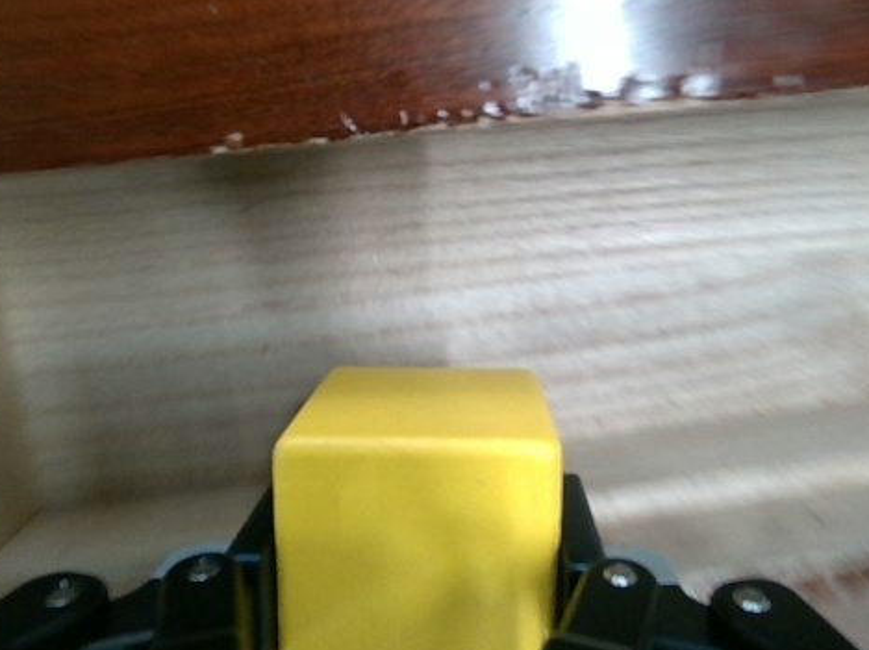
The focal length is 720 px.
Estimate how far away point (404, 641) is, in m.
0.128
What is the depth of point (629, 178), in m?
0.229
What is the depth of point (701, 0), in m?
0.139
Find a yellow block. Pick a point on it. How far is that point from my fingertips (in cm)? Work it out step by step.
Where the fingertips would meet: at (433, 511), depth ≈ 16.4 cm
Yellow block: at (414, 517), depth ≈ 12.7 cm
Ahead = object depth − fingertip depth = 12.7 − 16.4 = -3.7 cm
Right of the fingertips ≈ -0.1 cm
Down from the fingertips ≈ -1.2 cm
Total distance = √(ahead² + right² + down²) = √((-3.7)² + (-0.1)² + (-1.2)²) = 3.9 cm
